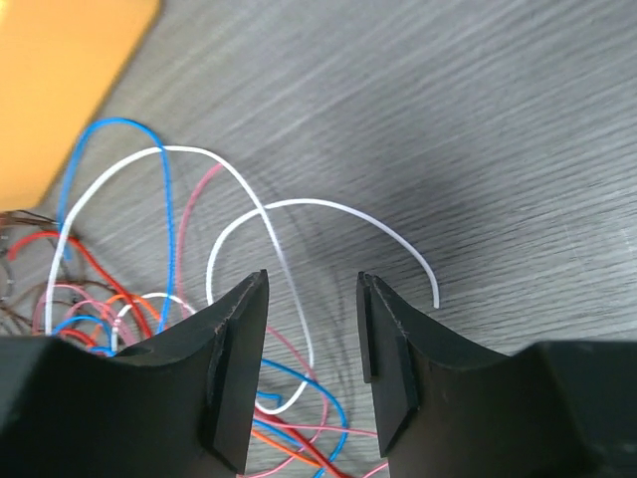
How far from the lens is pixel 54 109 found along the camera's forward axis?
0.193 m

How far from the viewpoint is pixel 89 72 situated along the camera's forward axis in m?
0.186

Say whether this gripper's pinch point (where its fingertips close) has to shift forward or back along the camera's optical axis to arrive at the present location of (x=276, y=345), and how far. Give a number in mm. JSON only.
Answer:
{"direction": "forward", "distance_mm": 31}

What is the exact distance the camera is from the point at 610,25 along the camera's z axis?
4.25 inches

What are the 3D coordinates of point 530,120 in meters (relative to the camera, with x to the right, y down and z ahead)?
(0.065, -0.037, 0.120)

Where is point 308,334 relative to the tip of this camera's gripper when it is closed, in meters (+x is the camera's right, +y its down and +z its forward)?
(-0.002, 0.024, 0.021)

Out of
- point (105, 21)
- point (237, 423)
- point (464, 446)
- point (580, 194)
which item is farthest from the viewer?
point (105, 21)

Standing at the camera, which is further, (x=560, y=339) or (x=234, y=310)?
(x=560, y=339)

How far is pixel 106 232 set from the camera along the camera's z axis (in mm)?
227

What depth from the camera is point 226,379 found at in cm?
8.4

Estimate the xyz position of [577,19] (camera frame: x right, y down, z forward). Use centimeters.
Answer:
(7.4, -6.3, 11.1)

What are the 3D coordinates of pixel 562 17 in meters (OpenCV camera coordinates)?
(0.071, -0.065, 0.113)

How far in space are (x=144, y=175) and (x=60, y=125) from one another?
52 mm

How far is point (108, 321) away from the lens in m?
0.237

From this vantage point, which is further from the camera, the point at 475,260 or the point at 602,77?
the point at 475,260

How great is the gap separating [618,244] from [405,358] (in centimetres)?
8.5

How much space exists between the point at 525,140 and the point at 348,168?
61 millimetres

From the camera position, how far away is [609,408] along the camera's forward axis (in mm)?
31

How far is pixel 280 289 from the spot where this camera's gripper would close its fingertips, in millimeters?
30

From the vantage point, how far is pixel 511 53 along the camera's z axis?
0.120m

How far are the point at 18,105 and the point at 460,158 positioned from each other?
19.7 centimetres

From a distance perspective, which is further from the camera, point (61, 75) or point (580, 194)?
point (61, 75)

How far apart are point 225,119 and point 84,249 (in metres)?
0.126

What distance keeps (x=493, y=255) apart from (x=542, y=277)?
16 mm

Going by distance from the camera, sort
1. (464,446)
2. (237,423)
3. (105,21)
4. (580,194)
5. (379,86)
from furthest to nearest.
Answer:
1. (105,21)
2. (379,86)
3. (580,194)
4. (237,423)
5. (464,446)

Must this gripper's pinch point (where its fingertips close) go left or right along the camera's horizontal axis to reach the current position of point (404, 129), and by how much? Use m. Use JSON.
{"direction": "right", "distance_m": 0.033}

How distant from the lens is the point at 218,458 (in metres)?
0.082
